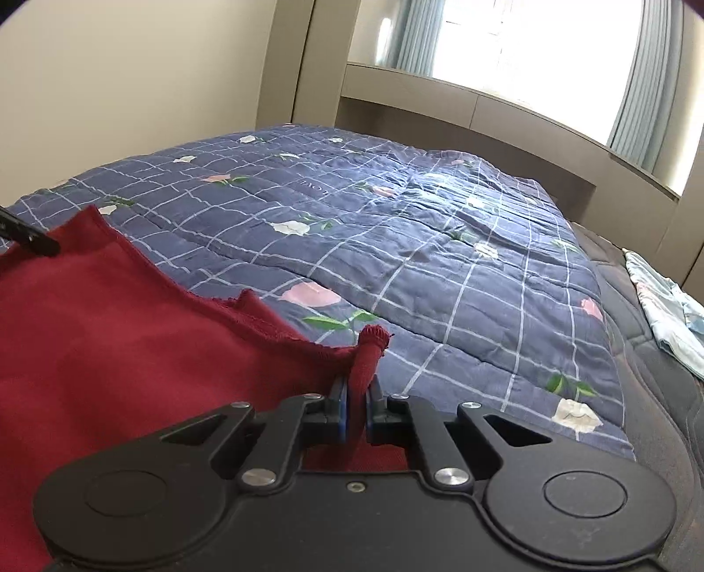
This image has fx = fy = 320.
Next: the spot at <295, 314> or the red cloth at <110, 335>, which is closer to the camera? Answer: the red cloth at <110, 335>
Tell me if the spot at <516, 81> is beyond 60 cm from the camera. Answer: yes
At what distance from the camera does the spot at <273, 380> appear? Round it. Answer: approx. 16 cm
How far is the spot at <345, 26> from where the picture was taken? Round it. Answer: approx. 124 cm
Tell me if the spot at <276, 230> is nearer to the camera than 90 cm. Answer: yes
